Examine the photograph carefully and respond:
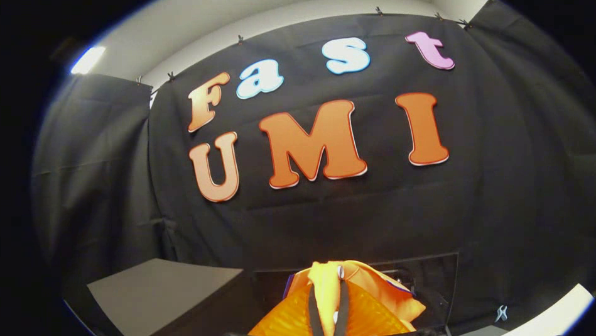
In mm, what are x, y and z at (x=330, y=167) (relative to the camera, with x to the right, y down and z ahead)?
(115, -5, 714)

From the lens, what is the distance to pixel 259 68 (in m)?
0.840

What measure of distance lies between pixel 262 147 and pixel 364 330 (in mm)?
772

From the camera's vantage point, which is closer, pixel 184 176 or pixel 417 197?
pixel 417 197

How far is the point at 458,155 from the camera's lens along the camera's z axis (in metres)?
0.580

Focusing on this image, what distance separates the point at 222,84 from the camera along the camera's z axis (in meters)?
0.890

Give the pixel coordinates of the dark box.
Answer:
(429, 279)

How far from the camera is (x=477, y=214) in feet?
1.780

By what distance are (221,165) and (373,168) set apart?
24.54 inches

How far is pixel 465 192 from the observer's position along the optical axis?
22.33 inches

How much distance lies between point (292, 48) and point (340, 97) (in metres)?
0.408

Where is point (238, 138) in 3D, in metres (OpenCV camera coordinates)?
(-0.254, -0.149, 0.827)

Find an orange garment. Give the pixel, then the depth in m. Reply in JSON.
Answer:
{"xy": [360, 307], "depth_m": 0.084}

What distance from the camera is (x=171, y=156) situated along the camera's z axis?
3.134ft

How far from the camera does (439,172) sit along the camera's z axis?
0.603 metres

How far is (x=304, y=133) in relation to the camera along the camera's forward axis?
74.4 centimetres

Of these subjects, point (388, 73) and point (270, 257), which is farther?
point (270, 257)

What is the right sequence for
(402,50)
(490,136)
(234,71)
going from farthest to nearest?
(234,71), (402,50), (490,136)

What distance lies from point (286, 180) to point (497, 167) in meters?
0.878
